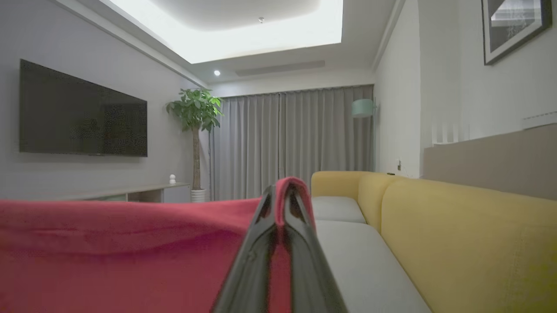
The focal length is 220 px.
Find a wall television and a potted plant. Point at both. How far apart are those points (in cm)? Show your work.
Wall television: pixel (83, 117), depth ≈ 195.3 cm
Potted plant: pixel (196, 113), depth ≈ 319.5 cm
Offset in the image plane ≈ 70.8 cm
Depth offset = 319.5 - 195.3 = 124.2 cm
Straight-line distance = √(offset in the image plane² + depth offset²) = √(70.8² + 124.2²) = 143.0 cm
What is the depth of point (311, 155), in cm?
364.7
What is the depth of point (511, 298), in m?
0.395
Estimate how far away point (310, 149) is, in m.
3.646
